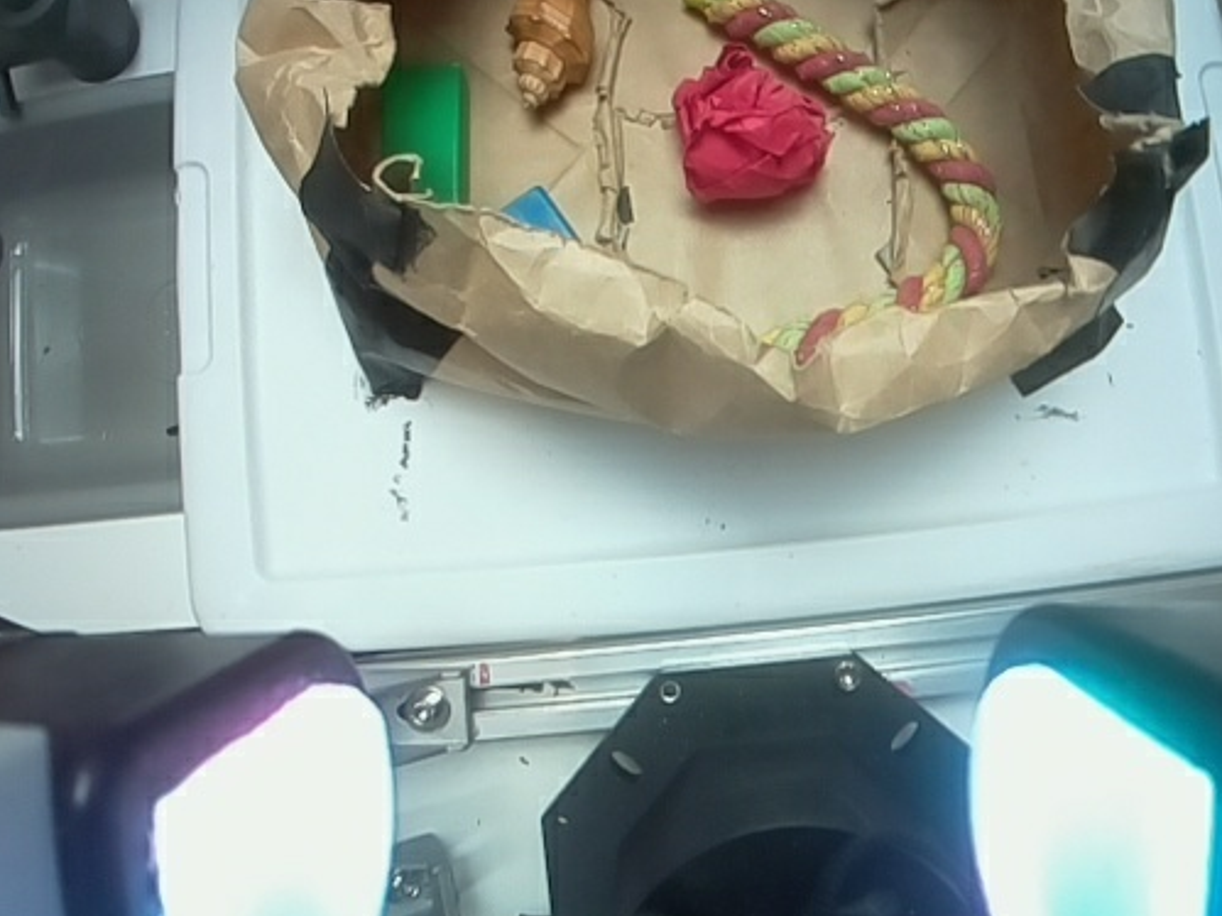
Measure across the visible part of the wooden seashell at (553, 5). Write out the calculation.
True span ≈ 2.7 cm
Edge pixels: (516, 3), (589, 7)
Span in pixels = √((589 − 516)² + (7 − 3)²) = 73 px
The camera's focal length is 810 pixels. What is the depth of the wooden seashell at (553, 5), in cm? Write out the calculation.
Distance from the camera = focal length × true span ÷ span in pixels = 810 × 2.7 ÷ 73 = 30.0 cm
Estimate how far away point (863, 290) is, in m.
0.301
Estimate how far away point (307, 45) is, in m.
0.204
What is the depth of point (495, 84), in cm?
31.5
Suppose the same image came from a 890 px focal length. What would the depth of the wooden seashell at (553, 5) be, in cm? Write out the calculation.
Distance from the camera = focal length × true span ÷ span in pixels = 890 × 2.7 ÷ 73 = 32.9 cm
